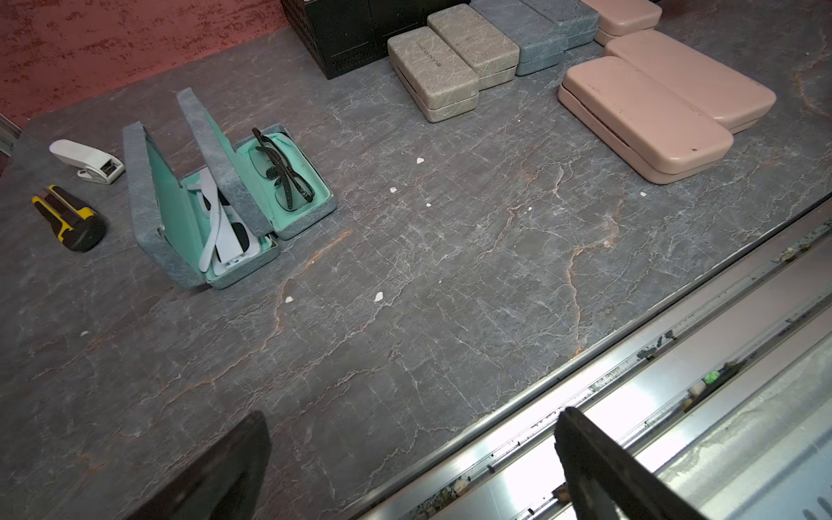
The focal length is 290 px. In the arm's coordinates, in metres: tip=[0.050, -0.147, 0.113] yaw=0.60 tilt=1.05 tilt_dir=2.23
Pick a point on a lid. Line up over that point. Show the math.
Lid: at (671, 134)
Where the gripper would land: (430, 441)
Offset right in the picture ≈ 0.226 m
Offset up in the picture ≈ 0.217 m
Picture right, in the arm's axes = (cos(yaw), sin(yaw)) = (cos(0.60), sin(0.60)) = (0.825, 0.565)
Picture up, in the arm's axes = (-sin(yaw), cos(yaw)) = (-0.565, 0.825)
Move = offset right · picture right + offset up · picture up = 0.226 · (0.825, 0.565) + 0.217 · (-0.565, 0.825) = (0.064, 0.307) m
Goal = tip + move = (0.050, -0.147) + (0.064, 0.307) = (0.114, 0.160) m
Distance to move = √(0.064² + 0.307²) = 0.314 m
Lined up before moving (within 0.02 m)? 0.314 ≥ 0.02, so no
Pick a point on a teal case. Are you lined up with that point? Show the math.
Teal case: at (160, 199)
Where the gripper would land: (430, 441)
Offset right in the picture ≈ -0.208 m
Offset up in the picture ≈ 0.157 m
Picture right, in the arm's axes = (cos(yaw), sin(yaw)) = (cos(0.60), sin(0.60)) = (0.825, 0.565)
Picture up, in the arm's axes = (-sin(yaw), cos(yaw)) = (-0.565, 0.825)
Move = offset right · picture right + offset up · picture up = -0.208 · (0.825, 0.565) + 0.157 · (-0.565, 0.825) = (-0.260, 0.012) m
Goal = tip + move = (0.050, -0.147) + (-0.260, 0.012) = (-0.210, -0.135) m
Distance to move = √((-0.260)² + 0.012²) = 0.260 m
Lined up (within 0.02 m)? 0.260 ≥ 0.02, so no
